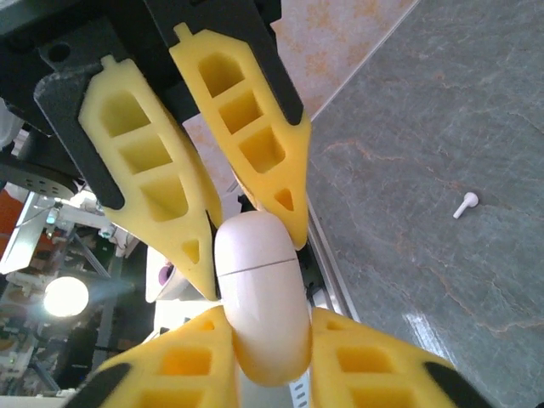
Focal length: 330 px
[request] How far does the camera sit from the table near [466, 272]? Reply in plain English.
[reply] It's 35.0 centimeters away.
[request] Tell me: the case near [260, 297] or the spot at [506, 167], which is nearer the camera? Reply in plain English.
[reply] The case near [260, 297] is the nearer one.
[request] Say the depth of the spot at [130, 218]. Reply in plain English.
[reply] About 8.6 centimeters from the camera.
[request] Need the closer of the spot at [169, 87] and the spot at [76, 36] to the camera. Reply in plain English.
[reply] Closer: the spot at [76, 36]
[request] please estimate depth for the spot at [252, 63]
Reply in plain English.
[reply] 8.8 centimeters.
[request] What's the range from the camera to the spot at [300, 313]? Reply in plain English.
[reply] Roughly 7.9 centimeters.
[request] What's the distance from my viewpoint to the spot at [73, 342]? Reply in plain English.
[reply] Maybe 262.6 centimeters.
